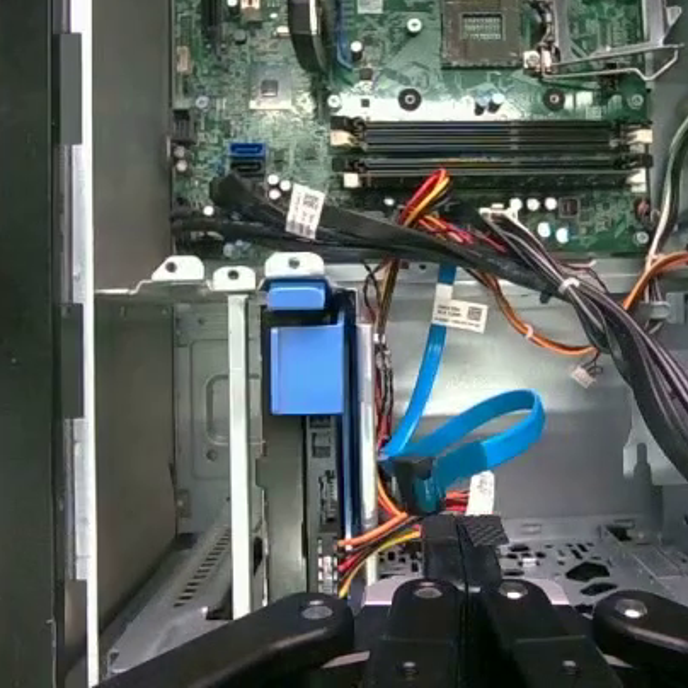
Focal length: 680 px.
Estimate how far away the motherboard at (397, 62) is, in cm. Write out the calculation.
Physical size ~ 23.9 cm
Edge pixels: (174, 62), (647, 62)
Size in pixels = 647 - 174 = 473 px
Distance from the camera = focal length * physical size / size in pixels = 680 * 23.9 / 473 = 34.4 cm
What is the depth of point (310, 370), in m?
0.201
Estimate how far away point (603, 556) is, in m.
0.329
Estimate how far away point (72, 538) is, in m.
0.184
